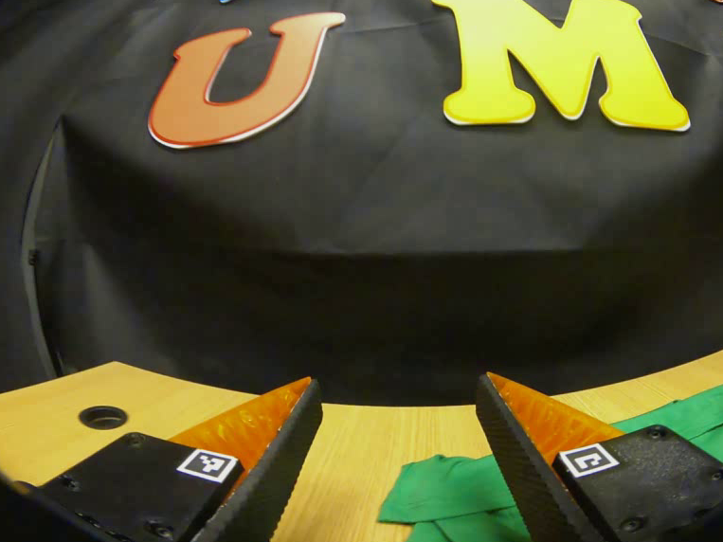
**What's the distance from my viewpoint to pixel (x=438, y=95)?**
31.3 centimeters.

**I need the actual distance from pixel (x=312, y=81) to pixel (x=438, y=95), not the on-screen one.**
17.6 centimeters.

**What distance is pixel (x=444, y=137) from the camera at?**
31.5 centimeters.

**how much further back is pixel (x=312, y=81) compared to pixel (x=583, y=205)**
4.9 centimeters.

